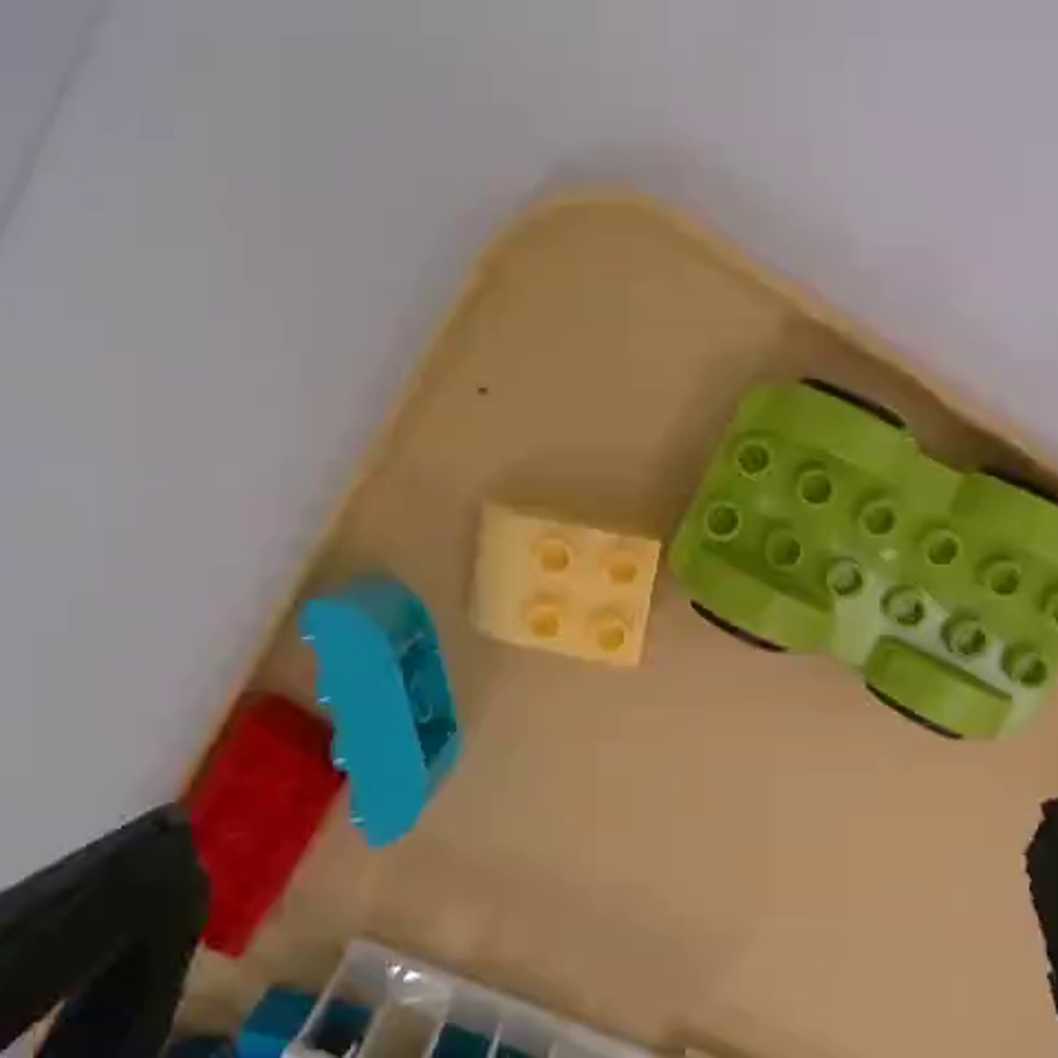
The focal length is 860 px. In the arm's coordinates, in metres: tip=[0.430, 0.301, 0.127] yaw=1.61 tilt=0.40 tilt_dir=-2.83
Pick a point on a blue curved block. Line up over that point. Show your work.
Blue curved block: pixel (384, 688)
Where the gripper would land: (676, 624)
Gap right in the picture ≈ -0.072 m
Gap up in the picture ≈ -0.012 m
Picture right, in the arm's axes = (cos(yaw), sin(yaw)) = (cos(1.61), sin(1.61)) = (-0.039, 0.999)
Picture up, in the arm's axes = (-sin(yaw), cos(yaw)) = (-0.999, -0.039)
Move = gap right × picture right + gap up × picture up = -0.072 × (-0.039, 0.999) + (-0.012) × (-0.999, -0.039) = (0.015, -0.071) m
New position = tip + move = (0.430, 0.301) + (0.015, -0.071) = (0.445, 0.230) m
Length of the move = √(0.015² + (-0.071)²) = 0.073 m
Lined up to begin with (within 0.02 m)? 0.073 ≥ 0.02, so no
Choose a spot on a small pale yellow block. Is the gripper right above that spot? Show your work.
Small pale yellow block: pixel (560, 585)
Where the gripper would land: (676, 624)
Gap right in the picture ≈ -0.029 m
Gap up in the picture ≈ 0.013 m
Picture right, in the arm's axes = (cos(yaw), sin(yaw)) = (cos(1.61), sin(1.61)) = (-0.039, 0.999)
Picture up, in the arm's axes = (-sin(yaw), cos(yaw)) = (-0.999, -0.039)
Move = gap right × picture right + gap up × picture up = -0.029 × (-0.039, 0.999) + 0.013 × (-0.999, -0.039) = (-0.012, -0.029) m
New position = tip + move = (0.430, 0.301) + (-0.012, -0.029) = (0.418, 0.272) m
Length of the move = √((-0.012)² + (-0.029)²) = 0.031 m
Lined up (within 0.02 m)? 0.031 ≥ 0.02, so no
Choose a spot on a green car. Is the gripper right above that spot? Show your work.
Green car: pixel (953, 583)
Where the gripper would land: (676, 624)
Gap right in the picture ≈ 0.068 m
Gap up in the picture ≈ 0.014 m
Picture right, in the arm's axes = (cos(yaw), sin(yaw)) = (cos(1.61), sin(1.61)) = (-0.039, 0.999)
Picture up, in the arm's axes = (-sin(yaw), cos(yaw)) = (-0.999, -0.039)
Move = gap right × picture right + gap up × picture up = 0.068 × (-0.039, 0.999) + 0.014 × (-0.999, -0.039) = (-0.017, 0.067) m
New position = tip + move = (0.430, 0.301) + (-0.017, 0.067) = (0.413, 0.368) m
Length of the move = √((-0.017)² + 0.067²) = 0.069 m
Lined up (within 0.02 m)? 0.069 ≥ 0.02, so no
